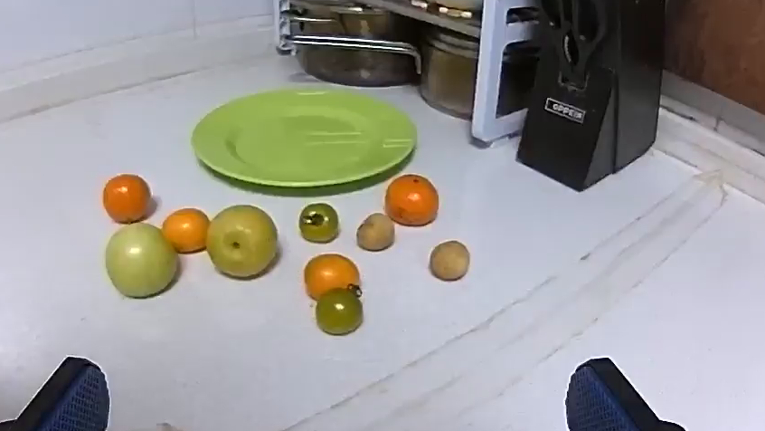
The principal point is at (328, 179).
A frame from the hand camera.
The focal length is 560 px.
in camera coordinates (x right, y down, z forward), what is the position of the green apple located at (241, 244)? use centimeters.

(-6.3, 3.3, 36.3)

